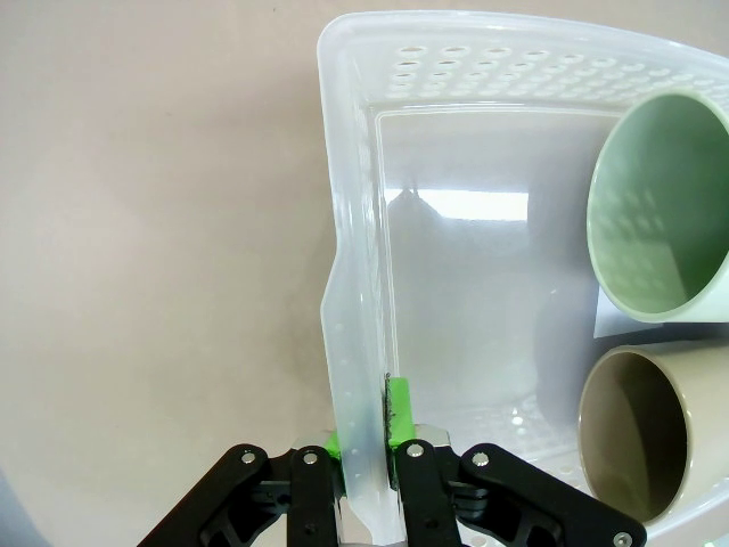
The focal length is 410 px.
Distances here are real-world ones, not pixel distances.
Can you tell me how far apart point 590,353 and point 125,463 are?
301mm

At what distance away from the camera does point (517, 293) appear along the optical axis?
0.189 meters

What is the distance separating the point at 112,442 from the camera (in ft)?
0.747

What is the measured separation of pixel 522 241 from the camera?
18.2cm

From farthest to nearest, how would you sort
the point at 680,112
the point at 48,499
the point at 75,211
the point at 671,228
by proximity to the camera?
the point at 48,499 > the point at 75,211 > the point at 671,228 > the point at 680,112

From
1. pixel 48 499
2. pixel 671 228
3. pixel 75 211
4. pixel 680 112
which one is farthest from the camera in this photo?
pixel 48 499

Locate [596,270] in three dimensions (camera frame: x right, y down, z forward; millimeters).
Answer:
(101, -4, 160)

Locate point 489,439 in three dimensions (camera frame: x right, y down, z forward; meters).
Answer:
(0.069, 0.088, 0.209)

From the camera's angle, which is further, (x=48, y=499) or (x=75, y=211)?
(x=48, y=499)

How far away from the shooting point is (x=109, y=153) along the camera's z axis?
17.6 centimetres

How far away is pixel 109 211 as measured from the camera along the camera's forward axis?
18.5 cm

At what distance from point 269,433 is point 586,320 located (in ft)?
0.598

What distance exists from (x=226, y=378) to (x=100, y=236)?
4.05 inches

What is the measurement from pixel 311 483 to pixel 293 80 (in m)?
0.157

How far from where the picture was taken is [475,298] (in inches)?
7.44

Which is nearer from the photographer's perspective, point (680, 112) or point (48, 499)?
point (680, 112)

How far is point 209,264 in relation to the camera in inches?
7.52

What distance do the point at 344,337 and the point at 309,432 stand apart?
0.129 meters

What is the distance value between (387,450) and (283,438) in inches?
4.58

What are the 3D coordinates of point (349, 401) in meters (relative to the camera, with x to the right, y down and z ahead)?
(-0.004, 0.034, 0.113)

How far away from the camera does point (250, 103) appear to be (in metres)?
0.169

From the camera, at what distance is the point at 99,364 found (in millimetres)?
211

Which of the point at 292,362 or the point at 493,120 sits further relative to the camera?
the point at 292,362
